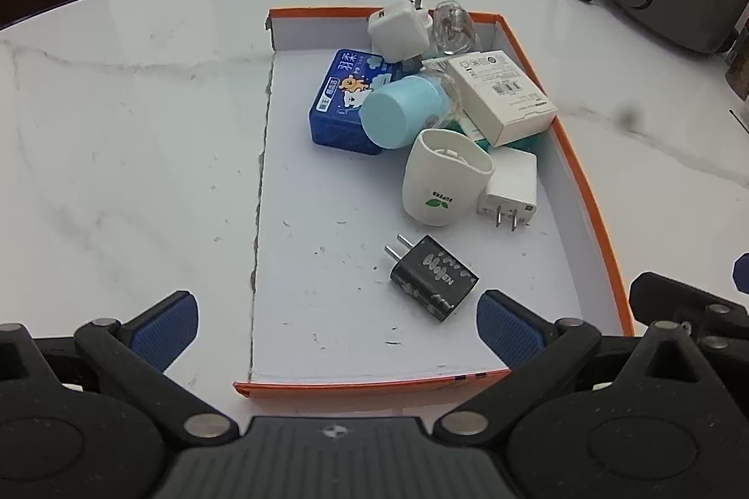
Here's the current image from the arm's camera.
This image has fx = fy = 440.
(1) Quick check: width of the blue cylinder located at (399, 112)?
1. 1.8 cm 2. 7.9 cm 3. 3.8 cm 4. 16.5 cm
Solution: 3. 3.8 cm
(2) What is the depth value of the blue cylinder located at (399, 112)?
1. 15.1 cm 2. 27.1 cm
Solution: 2. 27.1 cm
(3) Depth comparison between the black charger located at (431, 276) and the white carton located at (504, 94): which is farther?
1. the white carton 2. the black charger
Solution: 1. the white carton
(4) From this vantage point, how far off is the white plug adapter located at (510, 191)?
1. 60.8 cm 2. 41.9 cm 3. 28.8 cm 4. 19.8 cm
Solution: 3. 28.8 cm
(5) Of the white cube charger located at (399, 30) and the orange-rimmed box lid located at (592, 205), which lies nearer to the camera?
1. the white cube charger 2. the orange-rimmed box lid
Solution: 2. the orange-rimmed box lid
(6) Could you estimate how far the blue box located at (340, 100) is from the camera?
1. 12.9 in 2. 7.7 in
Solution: 1. 12.9 in
